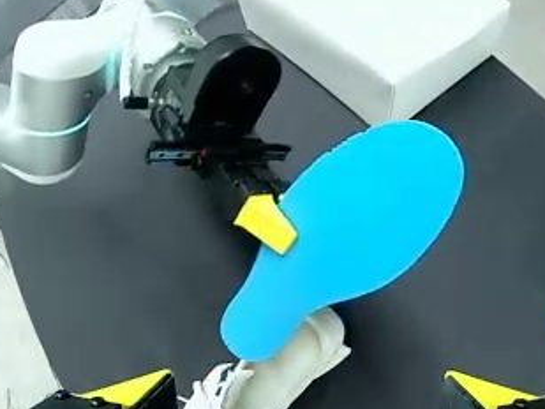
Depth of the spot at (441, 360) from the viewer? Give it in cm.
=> 42.7
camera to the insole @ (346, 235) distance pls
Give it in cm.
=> 22.3
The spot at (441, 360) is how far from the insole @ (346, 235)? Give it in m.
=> 0.330
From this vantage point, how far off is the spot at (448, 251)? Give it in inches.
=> 18.8
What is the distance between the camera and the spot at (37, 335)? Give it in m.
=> 0.553
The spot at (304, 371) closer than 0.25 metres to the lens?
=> No.
